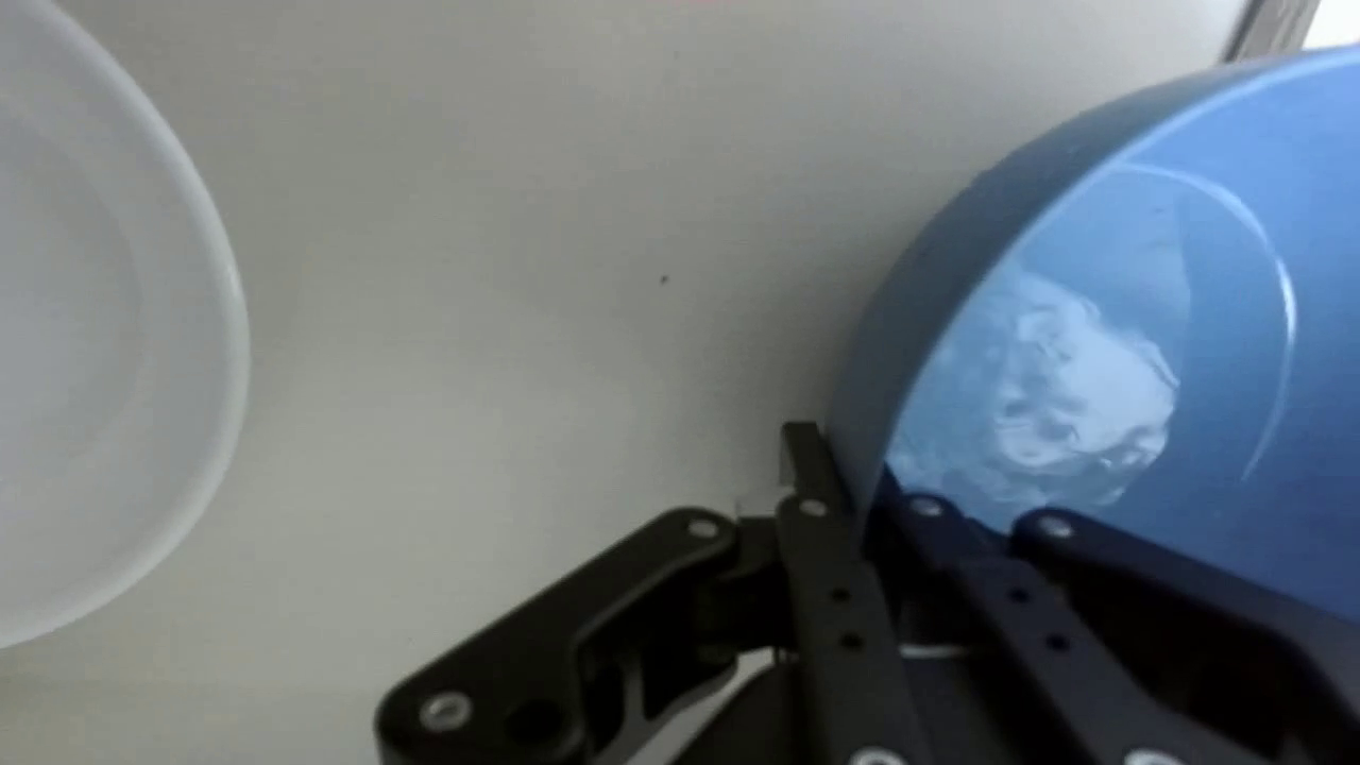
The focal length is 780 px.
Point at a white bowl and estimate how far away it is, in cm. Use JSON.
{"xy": [227, 319], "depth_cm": 15.6}
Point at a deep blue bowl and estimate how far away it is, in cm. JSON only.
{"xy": [1318, 276], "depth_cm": 18.2}
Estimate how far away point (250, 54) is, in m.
0.157
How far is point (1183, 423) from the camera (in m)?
0.202
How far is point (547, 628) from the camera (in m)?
0.098
